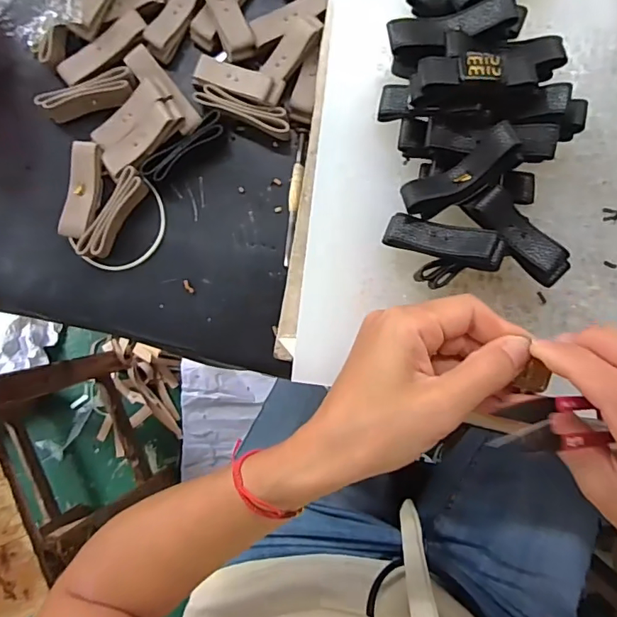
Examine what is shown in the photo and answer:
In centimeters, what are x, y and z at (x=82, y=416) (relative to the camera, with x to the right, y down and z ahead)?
(-48.3, 23.1, 105.2)

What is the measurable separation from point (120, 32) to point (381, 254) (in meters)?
0.238

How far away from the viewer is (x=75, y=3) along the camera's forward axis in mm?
320

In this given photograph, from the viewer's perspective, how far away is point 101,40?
0.340 m

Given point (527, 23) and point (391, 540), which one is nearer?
point (527, 23)

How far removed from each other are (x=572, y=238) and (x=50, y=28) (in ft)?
1.197

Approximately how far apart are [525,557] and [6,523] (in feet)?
1.965

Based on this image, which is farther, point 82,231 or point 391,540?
point 391,540

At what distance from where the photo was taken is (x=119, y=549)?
27.8 centimetres

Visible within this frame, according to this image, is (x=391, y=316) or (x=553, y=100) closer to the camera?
(x=391, y=316)

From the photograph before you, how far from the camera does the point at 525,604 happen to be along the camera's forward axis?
0.421m

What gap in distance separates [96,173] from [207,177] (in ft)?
0.247

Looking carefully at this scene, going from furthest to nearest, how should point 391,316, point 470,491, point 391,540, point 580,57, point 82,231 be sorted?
point 470,491
point 391,540
point 82,231
point 580,57
point 391,316

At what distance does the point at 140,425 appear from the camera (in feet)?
3.417

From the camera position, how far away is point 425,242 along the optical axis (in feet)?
0.892

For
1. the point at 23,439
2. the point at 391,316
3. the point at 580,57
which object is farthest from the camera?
the point at 23,439

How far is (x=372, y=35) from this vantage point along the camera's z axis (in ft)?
0.975

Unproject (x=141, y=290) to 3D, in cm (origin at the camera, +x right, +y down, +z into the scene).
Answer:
(-11.6, -1.3, 34.3)

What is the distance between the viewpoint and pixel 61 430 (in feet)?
3.489

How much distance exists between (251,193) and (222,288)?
0.069m

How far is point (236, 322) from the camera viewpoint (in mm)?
339

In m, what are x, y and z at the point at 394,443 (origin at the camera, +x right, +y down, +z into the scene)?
(0.038, 0.059, 0.216)

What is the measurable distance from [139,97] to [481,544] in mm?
454
